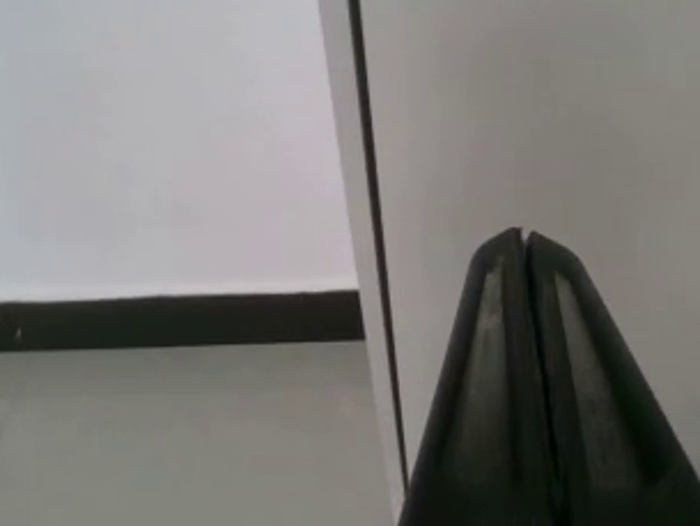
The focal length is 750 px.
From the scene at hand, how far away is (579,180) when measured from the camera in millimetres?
309

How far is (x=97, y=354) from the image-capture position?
915 millimetres

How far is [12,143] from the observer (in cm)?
72.6

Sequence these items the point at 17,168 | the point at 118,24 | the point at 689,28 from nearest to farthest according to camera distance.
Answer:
the point at 689,28
the point at 118,24
the point at 17,168

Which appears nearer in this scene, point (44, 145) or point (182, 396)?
point (44, 145)

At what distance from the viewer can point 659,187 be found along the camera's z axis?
0.310 m

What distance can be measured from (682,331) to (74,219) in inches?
23.76

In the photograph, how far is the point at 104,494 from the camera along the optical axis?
31.25 inches

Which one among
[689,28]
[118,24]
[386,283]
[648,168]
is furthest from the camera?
[118,24]

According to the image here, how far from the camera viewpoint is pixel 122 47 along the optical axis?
2.112 ft

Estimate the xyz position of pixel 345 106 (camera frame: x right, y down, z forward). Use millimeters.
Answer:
(-1, -57, 282)

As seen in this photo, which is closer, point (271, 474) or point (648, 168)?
point (648, 168)

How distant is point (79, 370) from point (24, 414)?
0.232 feet

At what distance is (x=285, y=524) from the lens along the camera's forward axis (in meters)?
0.747

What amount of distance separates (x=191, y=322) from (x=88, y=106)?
0.901 feet

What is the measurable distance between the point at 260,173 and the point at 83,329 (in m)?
0.313

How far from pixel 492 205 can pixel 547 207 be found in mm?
24

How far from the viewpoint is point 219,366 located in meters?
0.881

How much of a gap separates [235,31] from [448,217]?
0.365m

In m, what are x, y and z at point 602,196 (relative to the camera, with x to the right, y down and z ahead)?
(0.109, -0.029, 0.315)

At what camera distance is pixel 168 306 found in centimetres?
85.6

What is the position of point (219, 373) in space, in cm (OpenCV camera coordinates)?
(-14.4, 12.5, 87.6)

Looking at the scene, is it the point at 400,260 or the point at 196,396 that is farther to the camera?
the point at 196,396
